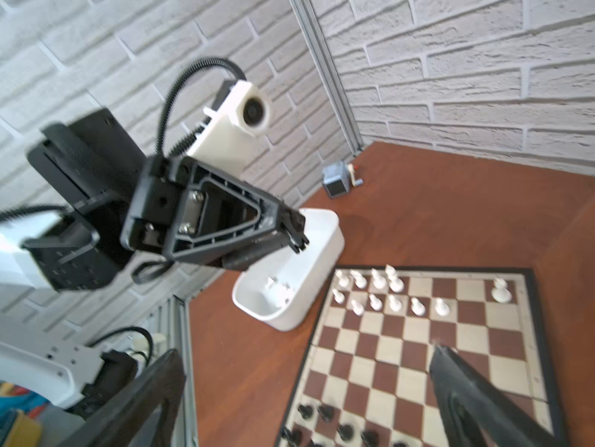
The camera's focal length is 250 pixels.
**Question:** Work out how far the surface at (308,307) is from the camera's viewpoint.
**Answer:** 45.5cm

**Question:** Work out whether the white men at (394,304) or the surface at (295,75) is the more distant one.
**Answer:** the surface at (295,75)

**Question:** I want to know how far the surface at (514,83) is from the white men at (394,304).
**Answer:** 38.0cm

**Question:** What's the front-to-back distance from the surface at (10,277) to the surface at (417,214), relative to the camera?
**Answer:** 23.5cm

